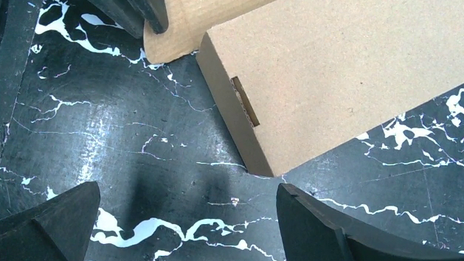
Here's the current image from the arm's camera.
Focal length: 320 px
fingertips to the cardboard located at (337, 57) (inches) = 4.6
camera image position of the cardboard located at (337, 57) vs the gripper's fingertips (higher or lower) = higher
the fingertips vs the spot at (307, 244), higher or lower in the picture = higher
